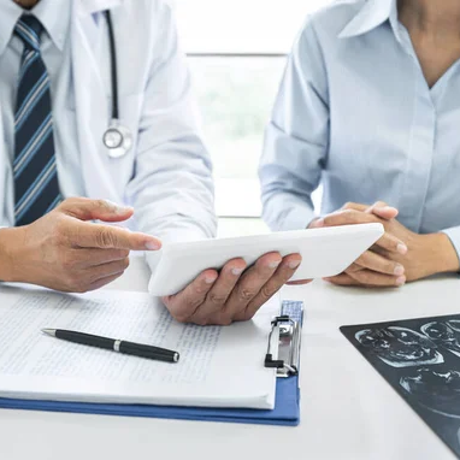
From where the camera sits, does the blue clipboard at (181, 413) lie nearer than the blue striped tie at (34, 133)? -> Yes
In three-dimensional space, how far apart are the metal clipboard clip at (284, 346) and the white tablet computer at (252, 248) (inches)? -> 3.6 inches or so.
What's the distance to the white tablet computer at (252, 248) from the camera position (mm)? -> It's about 796 millimeters away.
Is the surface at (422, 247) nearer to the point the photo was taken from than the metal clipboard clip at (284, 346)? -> No
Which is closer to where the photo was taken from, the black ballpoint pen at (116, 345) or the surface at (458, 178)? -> The black ballpoint pen at (116, 345), it seems.
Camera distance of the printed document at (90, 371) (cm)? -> About 76.2 centimeters.
